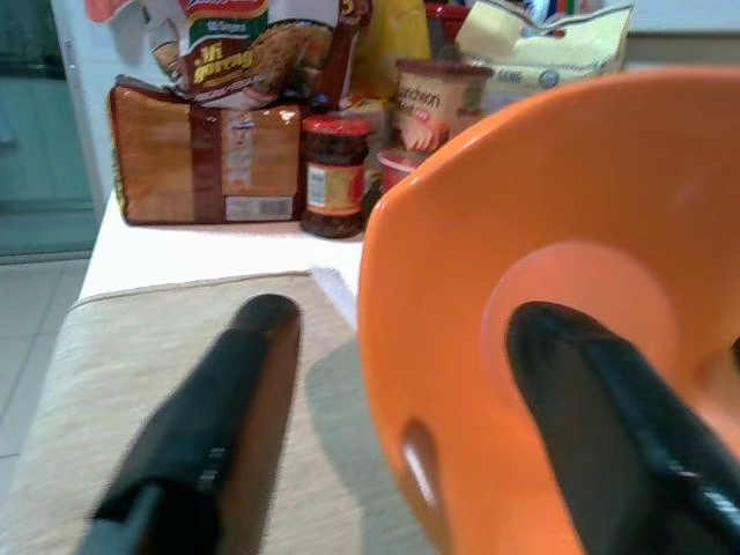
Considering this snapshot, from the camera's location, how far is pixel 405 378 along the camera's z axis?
17.2 centimetres

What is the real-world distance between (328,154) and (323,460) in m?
0.29

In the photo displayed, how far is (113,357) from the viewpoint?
26.9cm

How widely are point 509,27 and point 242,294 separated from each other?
0.39 meters

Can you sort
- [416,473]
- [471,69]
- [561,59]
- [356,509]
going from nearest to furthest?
1. [416,473]
2. [356,509]
3. [471,69]
4. [561,59]

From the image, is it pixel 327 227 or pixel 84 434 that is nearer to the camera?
pixel 84 434

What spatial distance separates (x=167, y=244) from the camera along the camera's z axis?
416mm

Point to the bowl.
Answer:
[577,231]

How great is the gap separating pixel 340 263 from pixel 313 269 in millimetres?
31

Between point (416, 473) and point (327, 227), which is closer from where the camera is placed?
point (416, 473)

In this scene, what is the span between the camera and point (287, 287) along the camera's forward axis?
360mm

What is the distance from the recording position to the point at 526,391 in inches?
3.82

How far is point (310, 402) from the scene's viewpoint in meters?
0.25

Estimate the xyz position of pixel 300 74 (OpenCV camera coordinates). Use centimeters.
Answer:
(-6.8, -19.2, 43.9)

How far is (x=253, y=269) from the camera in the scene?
387mm

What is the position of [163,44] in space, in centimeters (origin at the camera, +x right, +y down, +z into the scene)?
(-18.4, -20.6, 41.0)

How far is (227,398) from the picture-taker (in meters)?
0.06

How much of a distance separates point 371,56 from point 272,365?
472mm
